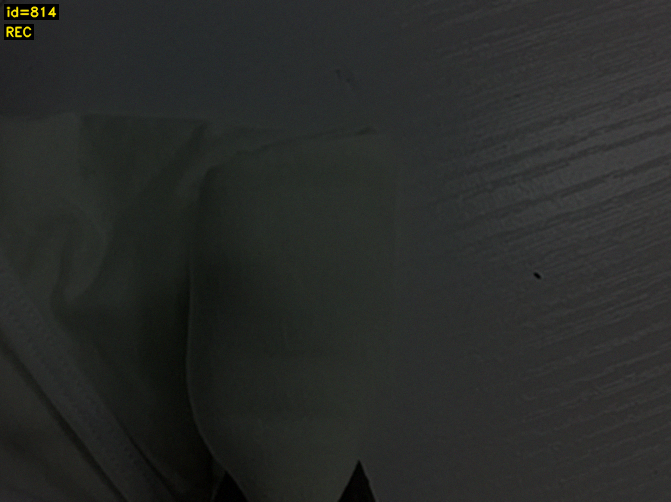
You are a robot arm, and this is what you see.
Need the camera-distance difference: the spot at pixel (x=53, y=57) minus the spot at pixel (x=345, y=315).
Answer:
2.8 cm.
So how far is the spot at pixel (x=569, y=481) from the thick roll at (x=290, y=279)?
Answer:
6.5 cm.
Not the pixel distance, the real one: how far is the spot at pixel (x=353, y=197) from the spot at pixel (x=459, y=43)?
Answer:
3.7 cm.
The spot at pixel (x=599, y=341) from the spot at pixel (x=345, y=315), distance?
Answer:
4.8 cm.
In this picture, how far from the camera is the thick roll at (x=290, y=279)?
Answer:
9.2 cm.
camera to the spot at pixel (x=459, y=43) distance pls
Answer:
10.7 cm.
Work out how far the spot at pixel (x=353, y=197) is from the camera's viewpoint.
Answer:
10.1 cm.
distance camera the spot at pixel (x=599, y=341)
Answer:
10.1 cm.
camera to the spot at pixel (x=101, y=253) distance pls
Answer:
11.4 cm.
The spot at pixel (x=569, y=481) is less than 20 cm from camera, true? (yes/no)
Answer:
Yes.
